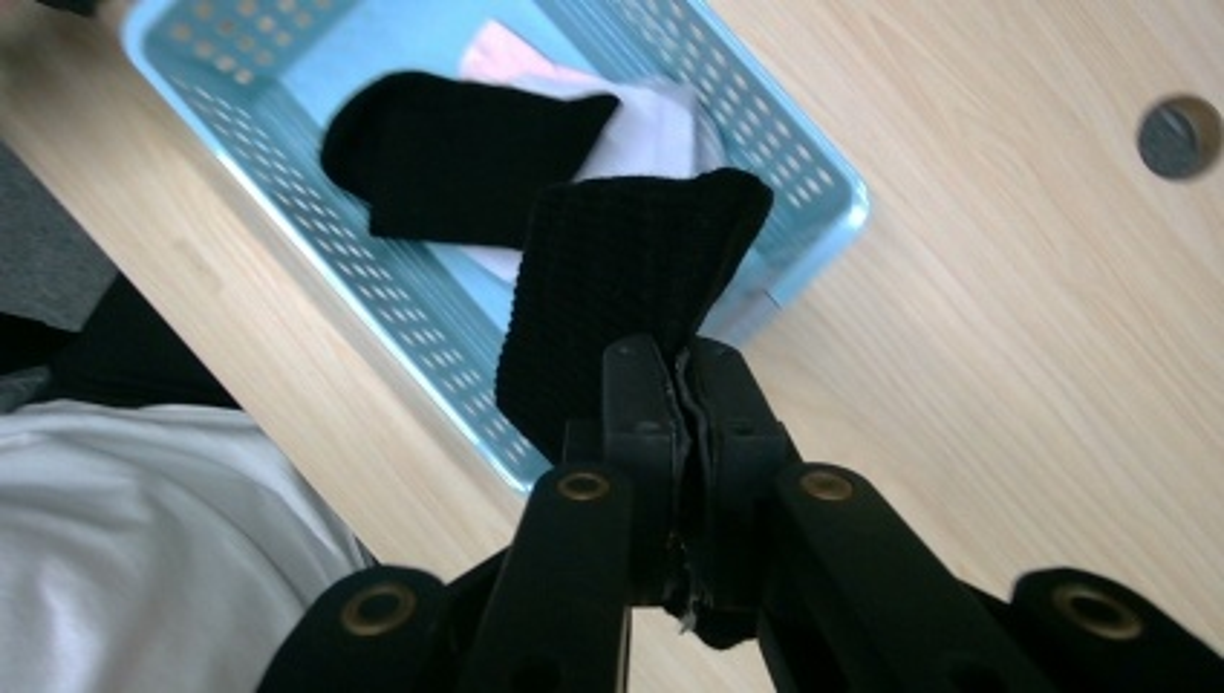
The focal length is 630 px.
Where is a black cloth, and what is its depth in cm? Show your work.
Pixel: (443, 148)
Edge pixels: (455, 242), (474, 84)
Span in pixels = √((474 - 455)² + (242 - 84)²) = 159 px
True span ≈ 8.4 cm
Depth = focal length × true span / span in pixels = 630 × 8.4 / 159 = 33.3 cm
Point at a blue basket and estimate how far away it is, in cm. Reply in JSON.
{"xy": [258, 64], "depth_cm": 34.7}
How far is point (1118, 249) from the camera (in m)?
0.36
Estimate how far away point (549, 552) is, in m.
0.06
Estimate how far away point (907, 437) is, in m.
0.36
